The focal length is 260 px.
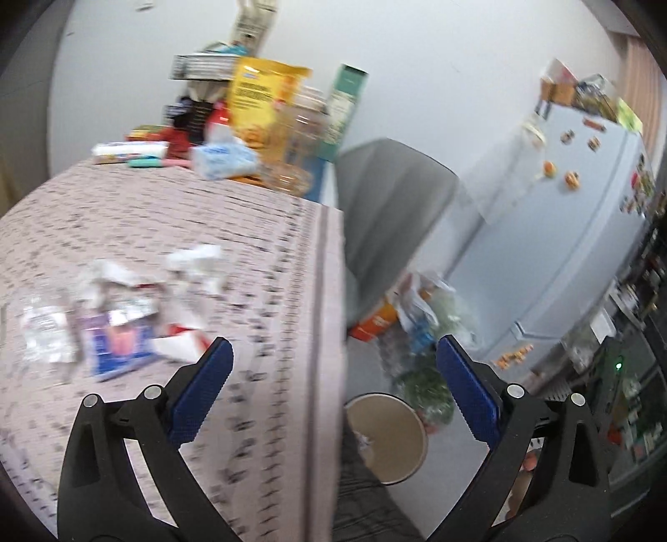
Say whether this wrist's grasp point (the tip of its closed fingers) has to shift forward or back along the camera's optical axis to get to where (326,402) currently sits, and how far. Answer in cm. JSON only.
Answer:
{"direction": "forward", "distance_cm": 8.2}

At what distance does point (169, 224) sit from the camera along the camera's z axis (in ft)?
1.048

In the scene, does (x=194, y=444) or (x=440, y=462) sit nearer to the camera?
(x=194, y=444)

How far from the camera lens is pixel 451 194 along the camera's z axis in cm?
62.7

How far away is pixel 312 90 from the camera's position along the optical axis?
1.360 ft

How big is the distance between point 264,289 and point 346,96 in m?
0.743

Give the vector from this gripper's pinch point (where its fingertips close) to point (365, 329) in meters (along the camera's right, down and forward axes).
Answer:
(0.154, 0.257, 1.070)

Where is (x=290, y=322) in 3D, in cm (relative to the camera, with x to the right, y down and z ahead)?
(-4.6, 5.9, 27.2)

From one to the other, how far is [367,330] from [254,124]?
3.256ft

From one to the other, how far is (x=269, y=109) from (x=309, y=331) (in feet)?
1.896

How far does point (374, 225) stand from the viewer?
842 mm

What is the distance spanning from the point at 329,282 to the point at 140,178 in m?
0.435

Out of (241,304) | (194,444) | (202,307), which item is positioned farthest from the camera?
(241,304)

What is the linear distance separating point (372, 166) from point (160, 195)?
68.6cm

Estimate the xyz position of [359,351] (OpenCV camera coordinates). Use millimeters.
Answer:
(127, 406, 1198)

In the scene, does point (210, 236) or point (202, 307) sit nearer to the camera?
point (202, 307)

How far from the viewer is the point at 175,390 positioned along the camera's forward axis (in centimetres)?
6.5

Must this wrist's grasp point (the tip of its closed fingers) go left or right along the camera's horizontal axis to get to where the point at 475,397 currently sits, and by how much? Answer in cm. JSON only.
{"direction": "right", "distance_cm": 4.9}

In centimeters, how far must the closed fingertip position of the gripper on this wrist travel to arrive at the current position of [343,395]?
13.1

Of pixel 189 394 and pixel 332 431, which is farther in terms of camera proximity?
pixel 332 431

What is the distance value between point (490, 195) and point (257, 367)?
1126mm

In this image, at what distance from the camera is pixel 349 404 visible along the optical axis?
0.537 metres

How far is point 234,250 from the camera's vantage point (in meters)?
0.330

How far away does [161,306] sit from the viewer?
221 mm

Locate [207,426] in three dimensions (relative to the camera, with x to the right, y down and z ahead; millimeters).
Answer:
(-99, 124, 156)

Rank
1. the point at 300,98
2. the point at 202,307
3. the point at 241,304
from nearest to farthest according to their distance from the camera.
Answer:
the point at 202,307, the point at 241,304, the point at 300,98

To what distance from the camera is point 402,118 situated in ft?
2.690
